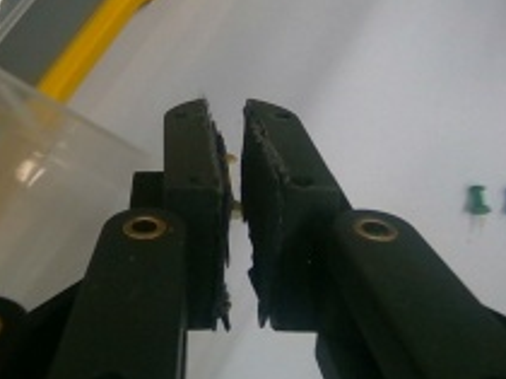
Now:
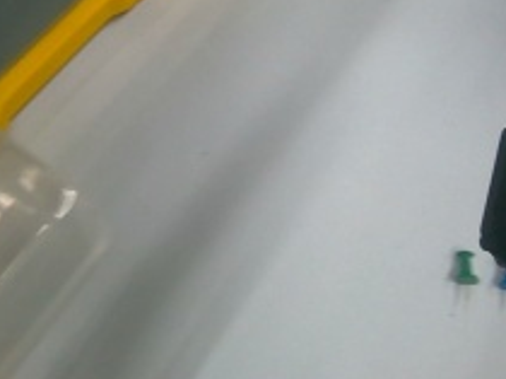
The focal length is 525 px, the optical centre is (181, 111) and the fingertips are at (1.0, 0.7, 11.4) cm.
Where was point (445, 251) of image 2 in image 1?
[460, 187]
